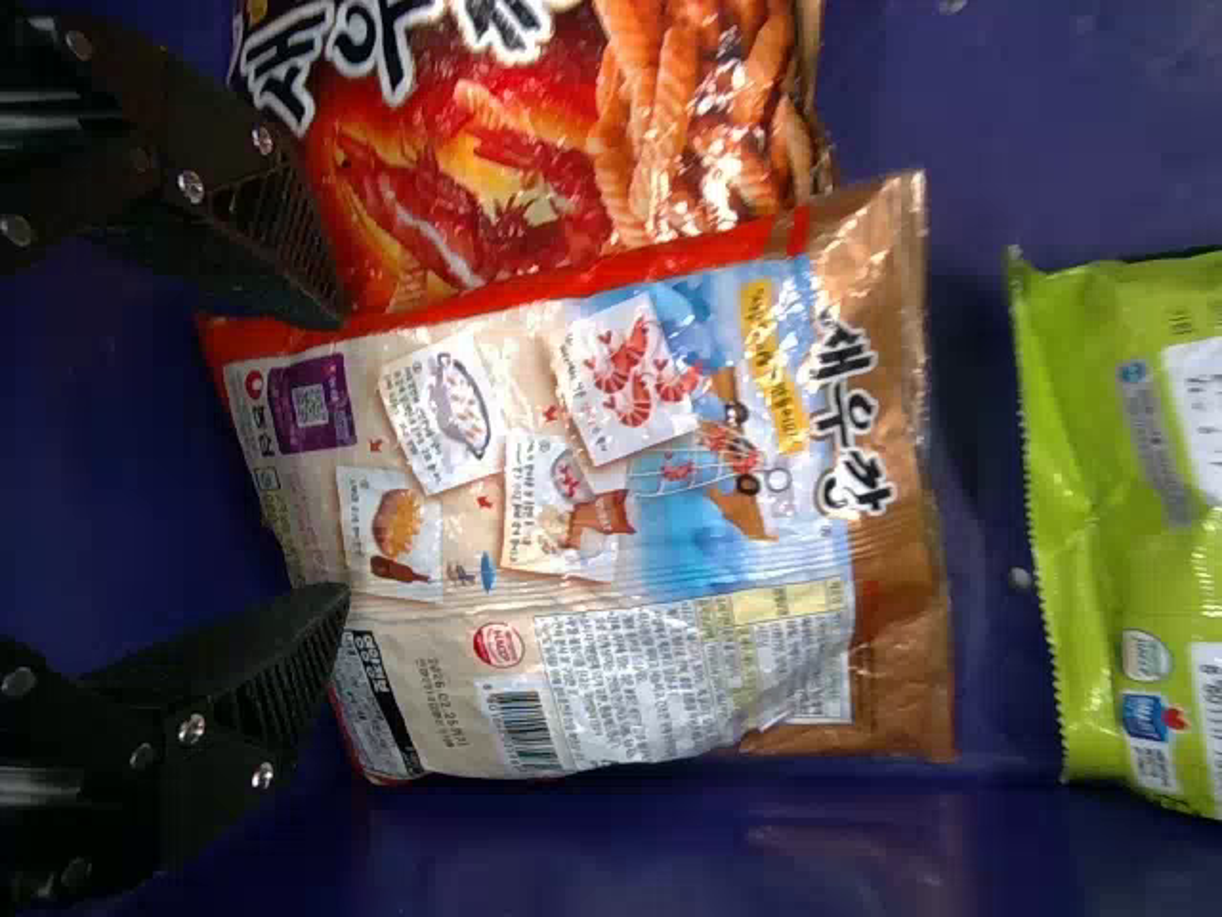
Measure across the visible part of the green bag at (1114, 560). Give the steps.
Real span ≈ 13.6 cm
Opposite edges: (1114, 260), (1114, 780)
Span in pixels = 780 - 260 = 520 px
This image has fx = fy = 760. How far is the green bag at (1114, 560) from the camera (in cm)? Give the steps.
Depth = focal length * real span / span in pixels = 760 * 13.6 / 520 = 19.9 cm
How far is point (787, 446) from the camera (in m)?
0.196
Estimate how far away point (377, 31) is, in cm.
22.7
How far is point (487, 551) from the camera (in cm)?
21.3
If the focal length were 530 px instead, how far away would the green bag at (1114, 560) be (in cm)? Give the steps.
Depth = focal length * real span / span in pixels = 530 * 13.6 / 520 = 13.9 cm
